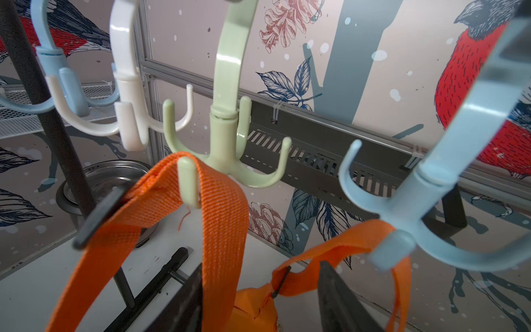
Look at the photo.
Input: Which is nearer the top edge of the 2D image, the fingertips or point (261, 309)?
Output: The fingertips.
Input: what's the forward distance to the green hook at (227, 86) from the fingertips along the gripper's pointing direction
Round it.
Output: About 4 cm.
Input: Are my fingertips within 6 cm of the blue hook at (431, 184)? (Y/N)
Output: N.
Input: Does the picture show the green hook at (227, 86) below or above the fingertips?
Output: Above.
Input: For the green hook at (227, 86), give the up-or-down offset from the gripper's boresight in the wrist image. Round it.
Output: Up 8 cm.
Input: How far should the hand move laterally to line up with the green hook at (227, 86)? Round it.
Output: Left 2 cm.
